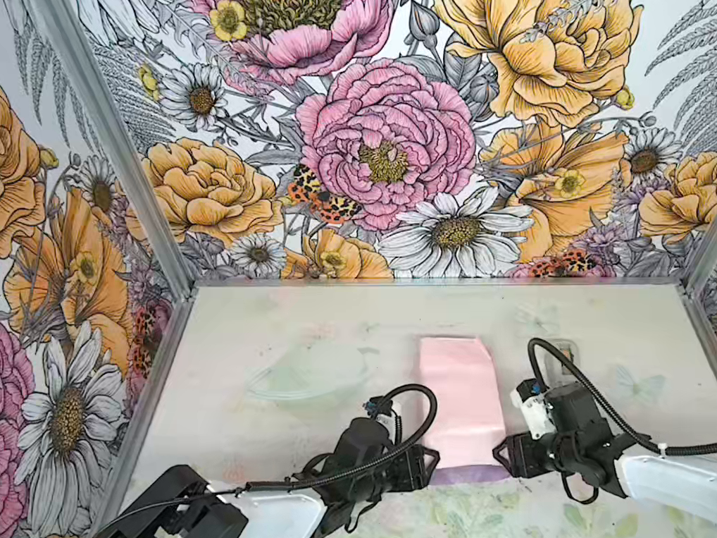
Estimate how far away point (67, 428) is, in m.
0.86
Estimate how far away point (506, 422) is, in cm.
92.4
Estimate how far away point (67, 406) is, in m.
0.87
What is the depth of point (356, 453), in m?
0.70
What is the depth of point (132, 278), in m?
1.07
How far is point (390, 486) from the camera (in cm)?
80.0
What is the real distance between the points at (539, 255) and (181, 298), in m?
0.85
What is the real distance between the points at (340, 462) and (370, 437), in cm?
5.2
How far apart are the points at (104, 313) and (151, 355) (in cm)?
18.9
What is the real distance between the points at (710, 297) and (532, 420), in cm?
67.3
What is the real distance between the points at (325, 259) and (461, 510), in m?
0.65
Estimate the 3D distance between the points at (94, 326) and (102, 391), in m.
0.12
